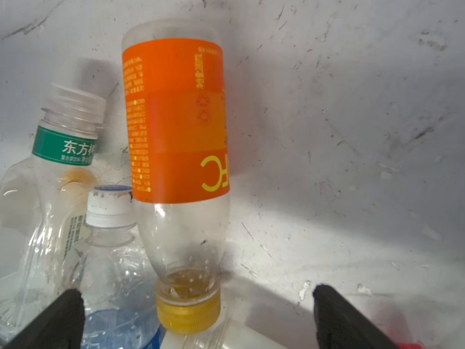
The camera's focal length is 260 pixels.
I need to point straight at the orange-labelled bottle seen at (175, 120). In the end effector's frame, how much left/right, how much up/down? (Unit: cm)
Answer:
left: 1 / up: 4
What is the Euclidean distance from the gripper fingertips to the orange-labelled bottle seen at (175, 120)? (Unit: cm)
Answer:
7
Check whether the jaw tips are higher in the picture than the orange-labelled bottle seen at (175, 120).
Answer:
no
